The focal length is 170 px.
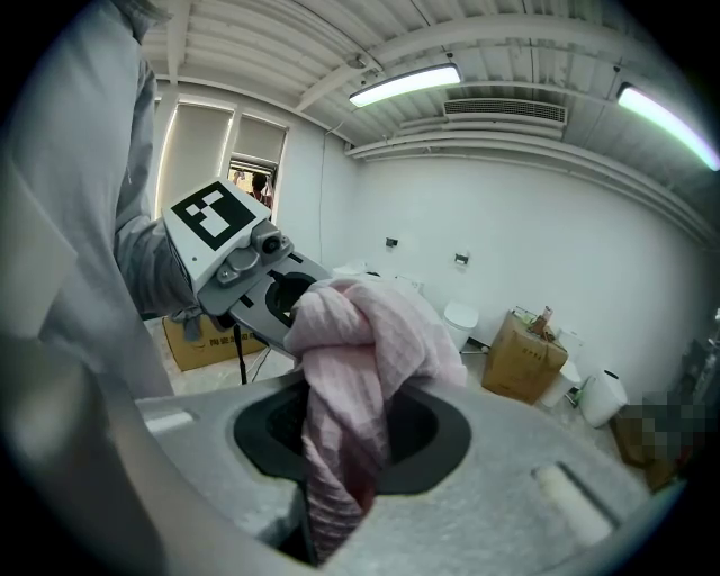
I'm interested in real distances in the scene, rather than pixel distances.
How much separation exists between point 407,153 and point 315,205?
175.6 cm

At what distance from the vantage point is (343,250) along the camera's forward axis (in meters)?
3.437

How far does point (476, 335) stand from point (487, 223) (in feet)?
4.883

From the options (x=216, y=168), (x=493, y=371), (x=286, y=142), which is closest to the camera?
(x=493, y=371)

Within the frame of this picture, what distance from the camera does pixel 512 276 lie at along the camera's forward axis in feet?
5.325

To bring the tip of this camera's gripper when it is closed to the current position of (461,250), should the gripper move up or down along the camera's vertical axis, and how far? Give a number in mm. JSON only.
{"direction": "up", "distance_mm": 505}

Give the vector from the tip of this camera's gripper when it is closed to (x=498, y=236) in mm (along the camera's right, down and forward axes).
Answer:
(1764, -634, 1580)

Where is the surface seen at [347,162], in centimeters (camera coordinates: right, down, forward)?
(-16.2, -230.4, 282.4)

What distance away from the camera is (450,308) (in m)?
1.808

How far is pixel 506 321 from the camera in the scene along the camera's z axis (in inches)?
61.68

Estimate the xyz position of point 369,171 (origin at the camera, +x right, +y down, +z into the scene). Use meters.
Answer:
(0.265, -2.143, 2.890)

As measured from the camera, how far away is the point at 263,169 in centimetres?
214.5

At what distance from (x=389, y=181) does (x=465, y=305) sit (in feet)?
7.578

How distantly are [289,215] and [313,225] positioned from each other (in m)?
0.457

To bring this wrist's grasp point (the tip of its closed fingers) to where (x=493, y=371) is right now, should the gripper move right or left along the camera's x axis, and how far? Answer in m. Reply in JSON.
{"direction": "right", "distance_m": 1.307}

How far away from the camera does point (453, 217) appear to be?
2.048 metres

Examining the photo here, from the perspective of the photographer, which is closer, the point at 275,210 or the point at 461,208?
the point at 461,208

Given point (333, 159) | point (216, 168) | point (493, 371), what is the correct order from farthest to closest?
point (333, 159), point (216, 168), point (493, 371)

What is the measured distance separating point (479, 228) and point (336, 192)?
7.948 feet

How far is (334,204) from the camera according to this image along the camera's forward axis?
296.6 cm

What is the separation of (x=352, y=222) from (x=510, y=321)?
120.38 inches

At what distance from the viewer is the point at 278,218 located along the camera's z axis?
239.8 cm

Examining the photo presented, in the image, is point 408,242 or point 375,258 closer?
point 408,242

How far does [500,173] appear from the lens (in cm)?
152.6

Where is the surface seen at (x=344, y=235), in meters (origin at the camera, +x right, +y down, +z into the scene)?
(-0.218, -0.974, 3.340)

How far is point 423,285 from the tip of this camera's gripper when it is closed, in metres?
2.416

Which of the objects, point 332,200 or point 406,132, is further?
point 332,200
